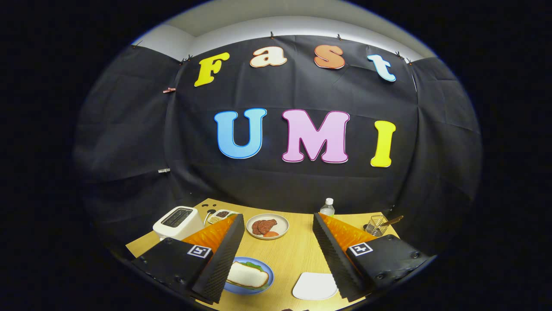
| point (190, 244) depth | 0.066 meters. |
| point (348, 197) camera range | 0.733 meters. |
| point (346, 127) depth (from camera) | 0.666 meters. |
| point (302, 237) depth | 0.530 meters. |
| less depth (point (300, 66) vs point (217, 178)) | Point (300, 66). |
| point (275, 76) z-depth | 0.686 meters. |
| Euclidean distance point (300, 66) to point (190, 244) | 0.936 meters. |
